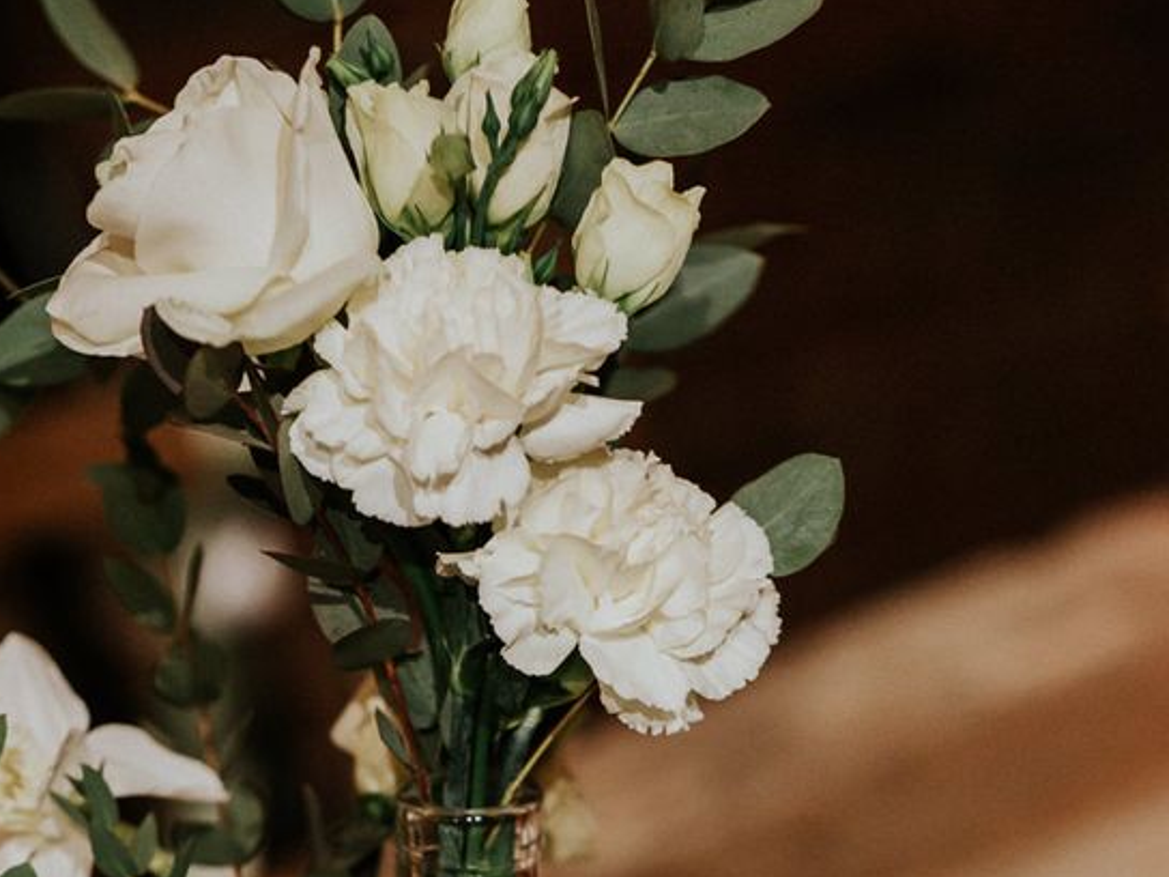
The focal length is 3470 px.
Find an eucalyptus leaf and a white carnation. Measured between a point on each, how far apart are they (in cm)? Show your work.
Eucalyptus leaf: pixel (688, 117), depth ≈ 70.6 cm
White carnation: pixel (454, 387), depth ≈ 63.3 cm
Offset in the image plane ≈ 7.6 cm
Depth offset = 70.6 − 63.3 = 7.3 cm
Distance = √(offset in the image plane² + depth offset²) = √(7.6² + 7.3²) = 10.5 cm
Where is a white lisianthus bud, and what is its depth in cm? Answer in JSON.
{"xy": [531, 153], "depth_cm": 66.4}
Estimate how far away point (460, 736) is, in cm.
68.9
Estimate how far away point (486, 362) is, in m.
0.633
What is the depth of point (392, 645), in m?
0.676
